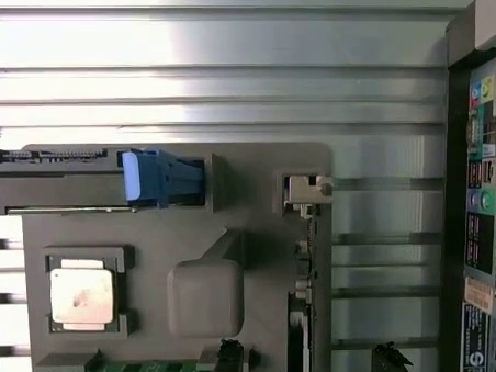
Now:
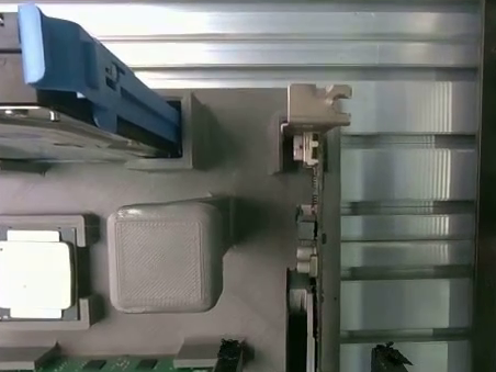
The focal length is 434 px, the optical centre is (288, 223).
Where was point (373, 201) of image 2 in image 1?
[359, 233]
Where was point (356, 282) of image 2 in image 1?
[344, 300]
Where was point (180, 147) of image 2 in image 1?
[203, 197]
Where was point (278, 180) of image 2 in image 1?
[280, 217]
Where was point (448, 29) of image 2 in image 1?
[420, 92]
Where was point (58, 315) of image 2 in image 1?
[102, 328]
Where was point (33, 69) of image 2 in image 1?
[132, 193]
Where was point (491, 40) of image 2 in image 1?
[453, 105]
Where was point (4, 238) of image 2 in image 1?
[59, 266]
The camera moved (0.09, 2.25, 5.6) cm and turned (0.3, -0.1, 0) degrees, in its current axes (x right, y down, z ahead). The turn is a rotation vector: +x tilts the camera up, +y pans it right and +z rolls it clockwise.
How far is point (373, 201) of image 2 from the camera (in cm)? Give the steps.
Same point in image 1: (359, 233)
Lens distortion: small
With the camera's turn undone = (359, 233) rotated by (-0.3, 0.1, 0) degrees = (360, 235)
Disparity in y = 235 - 201 = 34 px
Pixels from centre = 235 - 223 = 12 px
Depth = (focal length * move down - pixels from centre * move ahead) / disparity = (434 * 2.25 - 12 * 5.6) / 34 = (976.5 - 67.2) / 34 = 909.3 / 34 = 26.7 cm
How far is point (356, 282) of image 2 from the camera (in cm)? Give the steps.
Same point in image 1: (344, 300)
Lens distortion: small
With the camera's turn undone = (344, 300) rotated by (-0.3, 0.1, 0) degrees = (345, 302)
Disparity in y = 302 - 282 = 20 px
Pixels from centre = 302 - 223 = 79 px
Depth = (focal length * move down - pixels from centre * move ahead) / disparity = (434 * 2.25 - 79 * 5.6) / 20 = (976.5 - 442.4) / 20 = 534.1 / 20 = 26.7 cm
